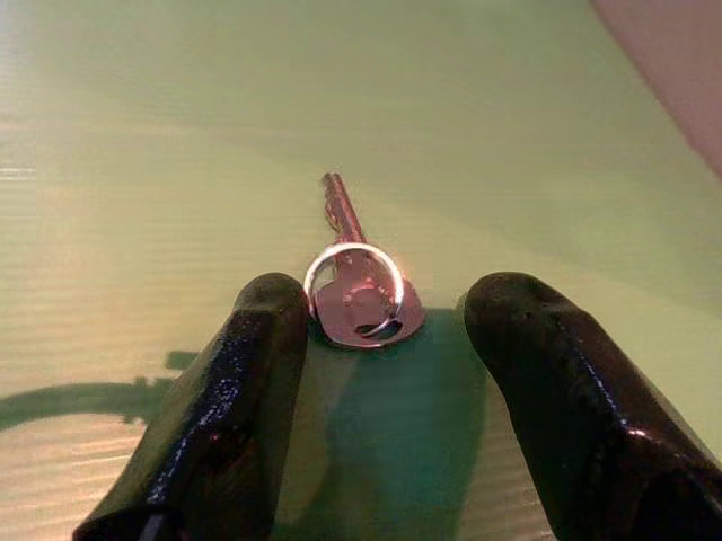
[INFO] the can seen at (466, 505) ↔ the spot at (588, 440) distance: Not in view
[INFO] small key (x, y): (355, 289)
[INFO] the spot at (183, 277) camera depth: 0.11m
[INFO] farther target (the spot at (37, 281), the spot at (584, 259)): The spot at (584, 259)
